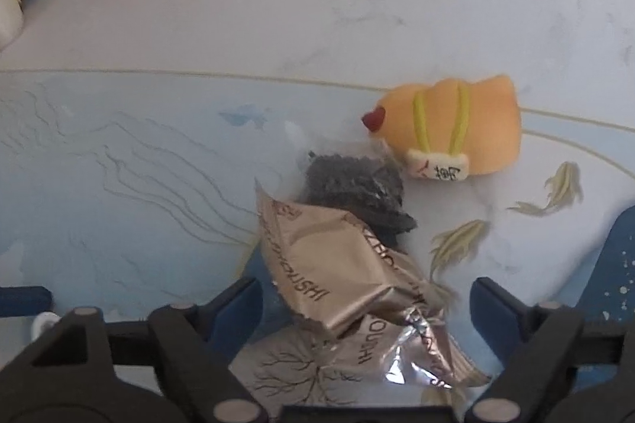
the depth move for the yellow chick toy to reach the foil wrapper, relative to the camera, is closer
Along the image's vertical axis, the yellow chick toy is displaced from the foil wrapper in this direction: up.
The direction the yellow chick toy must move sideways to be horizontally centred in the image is left.
